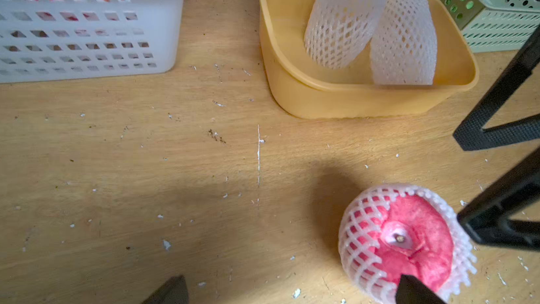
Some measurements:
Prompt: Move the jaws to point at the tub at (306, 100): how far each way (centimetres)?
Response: right: 1.7 cm, then up: 4.4 cm

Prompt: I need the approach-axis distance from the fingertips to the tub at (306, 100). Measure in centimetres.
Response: 14.1 cm

